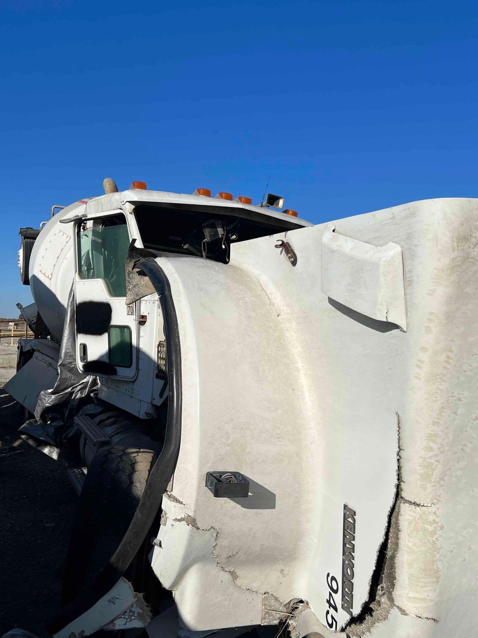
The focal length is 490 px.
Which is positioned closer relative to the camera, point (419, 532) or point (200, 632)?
point (419, 532)

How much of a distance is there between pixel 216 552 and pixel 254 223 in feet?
8.65

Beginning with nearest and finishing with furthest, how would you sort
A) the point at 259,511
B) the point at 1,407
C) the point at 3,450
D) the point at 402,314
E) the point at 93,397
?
the point at 402,314, the point at 259,511, the point at 93,397, the point at 3,450, the point at 1,407

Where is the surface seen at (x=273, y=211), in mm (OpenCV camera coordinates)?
(278, -867, 4000)

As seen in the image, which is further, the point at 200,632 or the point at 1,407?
the point at 1,407

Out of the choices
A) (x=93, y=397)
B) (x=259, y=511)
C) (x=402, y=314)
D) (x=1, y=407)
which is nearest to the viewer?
(x=402, y=314)

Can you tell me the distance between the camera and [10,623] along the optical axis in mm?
2727

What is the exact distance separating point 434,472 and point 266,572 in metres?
0.83

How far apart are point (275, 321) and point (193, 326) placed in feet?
1.29

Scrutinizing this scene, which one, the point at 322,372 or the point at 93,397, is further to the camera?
the point at 93,397

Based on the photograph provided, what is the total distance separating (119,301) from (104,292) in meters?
0.25

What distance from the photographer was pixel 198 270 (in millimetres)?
2253

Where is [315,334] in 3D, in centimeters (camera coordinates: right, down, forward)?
(31, 6, 197)

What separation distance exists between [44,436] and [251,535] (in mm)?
3049

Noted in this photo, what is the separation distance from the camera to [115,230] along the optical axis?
3614mm

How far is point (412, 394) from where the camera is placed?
1.53 metres

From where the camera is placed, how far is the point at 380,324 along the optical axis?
1.63 m

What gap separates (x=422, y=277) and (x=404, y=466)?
60cm

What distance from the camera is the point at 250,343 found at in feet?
6.66

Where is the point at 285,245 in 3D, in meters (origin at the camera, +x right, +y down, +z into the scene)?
(0.20, -0.31, 2.12)

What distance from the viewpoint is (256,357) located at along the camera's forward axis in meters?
2.01

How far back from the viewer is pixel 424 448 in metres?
1.52

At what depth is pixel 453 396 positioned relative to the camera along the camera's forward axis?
1.53 m
